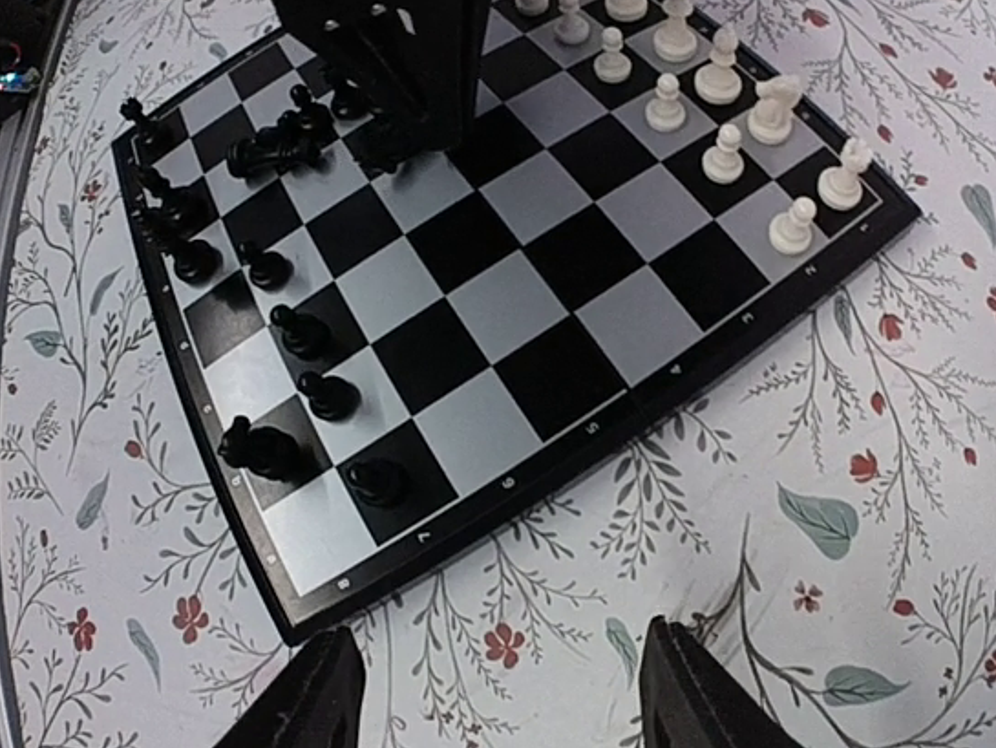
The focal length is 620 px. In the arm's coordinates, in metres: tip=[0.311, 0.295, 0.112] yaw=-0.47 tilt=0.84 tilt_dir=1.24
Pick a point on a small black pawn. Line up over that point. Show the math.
Small black pawn: at (306, 333)
Where the gripper would land: (545, 619)
Gap right in the image: about -0.079 m
Gap up in the image: about 0.098 m
Image right, in the arm's axes = (cos(yaw), sin(yaw)) = (cos(-0.47), sin(-0.47)) = (0.892, -0.453)
Image up, in the arm's axes = (-sin(yaw), cos(yaw)) = (0.453, 0.892)
Move = gap right * image right + gap up * image up = -0.079 * (0.892, -0.453) + 0.098 * (0.453, 0.892) = (-0.026, 0.123) m
Goal = tip + move = (0.311, 0.295) + (-0.026, 0.123) = (0.285, 0.418) m
Length of the move = sqrt((-0.026)^2 + 0.123^2) = 0.126 m
Lined up to begin with (within 0.02 m)? 0.126 >= 0.02, so no
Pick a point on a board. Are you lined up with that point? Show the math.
Board: at (545, 286)
Where the gripper would land: (545, 619)
Gap right in the image: about 0.006 m
Gap up in the image: about 0.111 m
Image right, in the arm's axes = (cos(yaw), sin(yaw)) = (cos(-0.47), sin(-0.47)) = (0.892, -0.453)
Image up, in the arm's axes = (-sin(yaw), cos(yaw)) = (0.453, 0.892)
Move = gap right * image right + gap up * image up = 0.006 * (0.892, -0.453) + 0.111 * (0.453, 0.892) = (0.056, 0.096) m
Goal = tip + move = (0.311, 0.295) + (0.056, 0.096) = (0.367, 0.391) m
Length of the move = sqrt(0.056^2 + 0.096^2) = 0.111 m
Lined up (within 0.02 m)? 0.111 >= 0.02, so no
